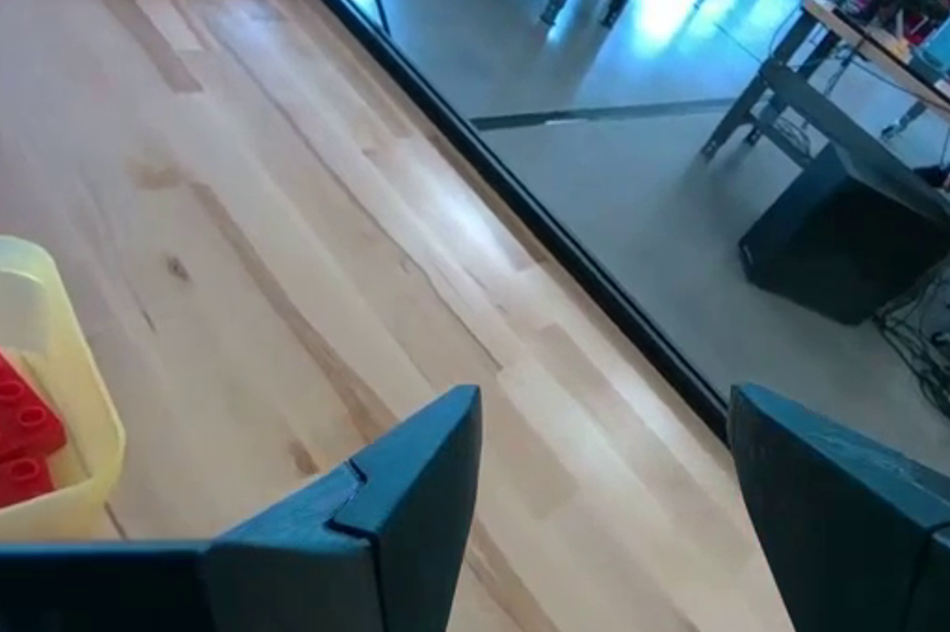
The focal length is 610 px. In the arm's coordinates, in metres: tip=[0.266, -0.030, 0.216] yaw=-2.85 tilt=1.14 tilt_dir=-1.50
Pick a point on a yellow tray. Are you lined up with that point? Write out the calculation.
Yellow tray: at (23, 315)
Spot straight below the gripper: below the picture
Offset right in the picture ≈ -0.187 m
Offset up in the picture ≈ 0.125 m
Picture right, in the arm's axes = (cos(yaw), sin(yaw)) = (cos(-2.85), sin(-2.85)) = (-0.958, -0.287)
Picture up, in the arm's axes = (-sin(yaw), cos(yaw)) = (0.287, -0.958)
Move = offset right × picture right + offset up × picture up = -0.187 × (-0.958, -0.287) + 0.125 × (0.287, -0.958) = (0.215, -0.066) m
Target = tip + move = (0.266, -0.030) + (0.215, -0.066) = (0.481, -0.096) m
Distance to move = √(0.215² + (-0.066)²) = 0.225 m
Lined up (within 0.02 m)? 0.225 ≥ 0.02, so no
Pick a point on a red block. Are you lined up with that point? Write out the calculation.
Red block: at (15, 421)
Spot straight below the gripper: below the picture
Offset right in the picture ≈ -0.165 m
Offset up in the picture ≈ 0.076 m
Picture right, in the arm's axes = (cos(yaw), sin(yaw)) = (cos(-2.85), sin(-2.85)) = (-0.958, -0.287)
Picture up, in the arm's axes = (-sin(yaw), cos(yaw)) = (0.287, -0.958)
Move = offset right × picture right + offset up × picture up = -0.165 × (-0.958, -0.287) + 0.076 × (0.287, -0.958) = (0.180, -0.025) m
Target = tip + move = (0.266, -0.030) + (0.180, -0.025) = (0.446, -0.055) m
Distance to move = √(0.180² + (-0.025)²) = 0.182 m
Lined up (within 0.02 m)? 0.182 ≥ 0.02, so no
